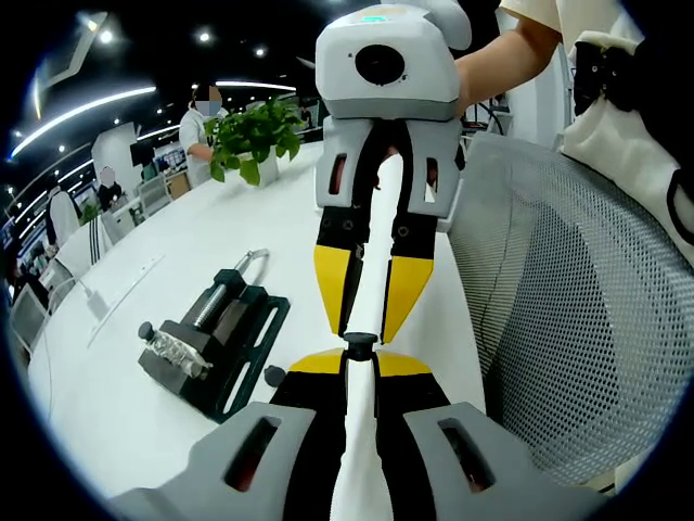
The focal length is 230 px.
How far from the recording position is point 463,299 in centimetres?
21.4

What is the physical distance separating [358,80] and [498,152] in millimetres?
270

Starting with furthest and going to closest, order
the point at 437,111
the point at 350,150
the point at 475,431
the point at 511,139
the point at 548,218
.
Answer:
the point at 511,139 → the point at 548,218 → the point at 350,150 → the point at 437,111 → the point at 475,431

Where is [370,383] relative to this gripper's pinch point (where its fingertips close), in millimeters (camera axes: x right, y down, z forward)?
(8, 41, 40)

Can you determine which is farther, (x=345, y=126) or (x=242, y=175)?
(x=242, y=175)

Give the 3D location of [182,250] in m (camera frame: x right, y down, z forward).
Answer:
(-0.377, -0.007, 0.399)

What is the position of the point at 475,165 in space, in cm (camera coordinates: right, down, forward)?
(18.9, -13.8, 30.7)

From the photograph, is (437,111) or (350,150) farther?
(350,150)

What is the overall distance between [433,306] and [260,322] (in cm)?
17.5

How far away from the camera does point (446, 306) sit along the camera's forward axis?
0.211 m

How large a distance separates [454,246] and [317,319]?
0.230m

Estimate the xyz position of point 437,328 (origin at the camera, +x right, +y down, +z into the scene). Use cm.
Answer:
(7.4, 6.8, 19.1)

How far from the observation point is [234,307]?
0.206m

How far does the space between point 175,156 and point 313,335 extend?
18.990ft

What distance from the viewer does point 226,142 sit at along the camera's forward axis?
0.579 meters

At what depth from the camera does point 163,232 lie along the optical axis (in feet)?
1.739

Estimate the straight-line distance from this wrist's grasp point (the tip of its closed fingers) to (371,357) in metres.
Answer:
0.006

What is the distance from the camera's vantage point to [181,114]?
11.458 feet

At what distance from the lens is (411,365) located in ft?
0.299

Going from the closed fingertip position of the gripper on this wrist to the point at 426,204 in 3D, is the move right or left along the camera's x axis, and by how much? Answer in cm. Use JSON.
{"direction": "right", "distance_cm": 3.3}

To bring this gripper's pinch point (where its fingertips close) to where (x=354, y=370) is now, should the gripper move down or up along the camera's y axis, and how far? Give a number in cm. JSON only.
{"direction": "down", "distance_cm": 3.5}

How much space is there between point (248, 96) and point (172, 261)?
557.9cm

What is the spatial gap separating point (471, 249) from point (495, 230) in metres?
0.044

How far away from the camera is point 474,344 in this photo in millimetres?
169

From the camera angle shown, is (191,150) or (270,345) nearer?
(270,345)

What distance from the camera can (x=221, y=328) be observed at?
18.2cm

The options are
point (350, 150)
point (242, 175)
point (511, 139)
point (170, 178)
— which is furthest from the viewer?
point (170, 178)
